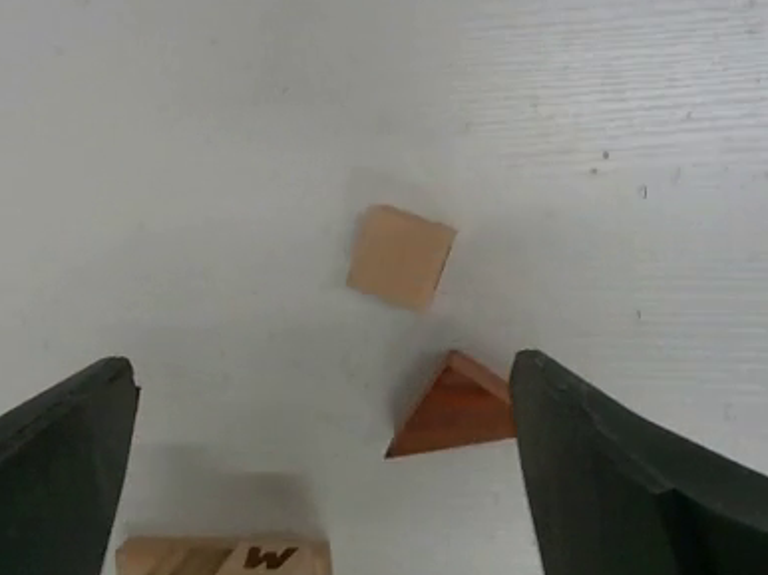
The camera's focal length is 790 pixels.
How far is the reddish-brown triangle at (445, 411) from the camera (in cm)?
28.1
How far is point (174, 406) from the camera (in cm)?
32.3
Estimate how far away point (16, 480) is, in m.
0.097
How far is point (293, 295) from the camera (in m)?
0.308
